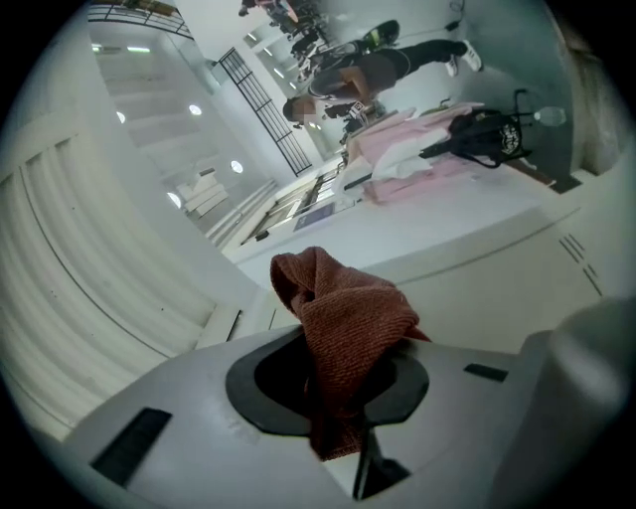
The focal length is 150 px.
From the viewpoint of this photo, the bunched cloth at [343, 309] is 7.8 centimeters away.
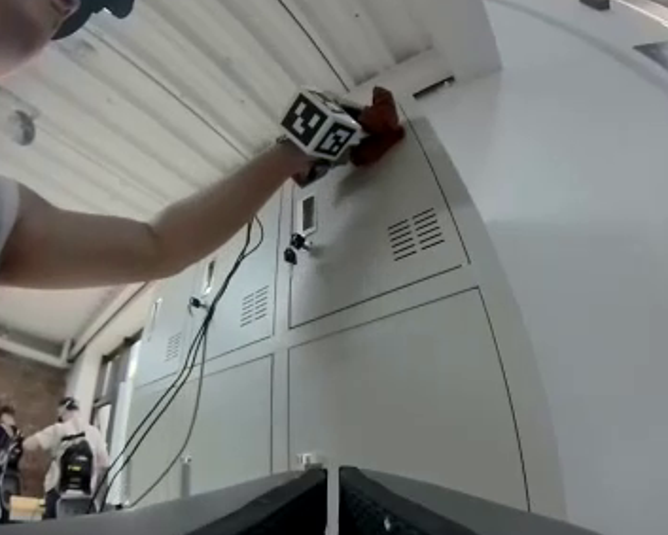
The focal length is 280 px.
From the viewpoint of this photo, the lockers at [392, 382] is 27.3 centimeters away.
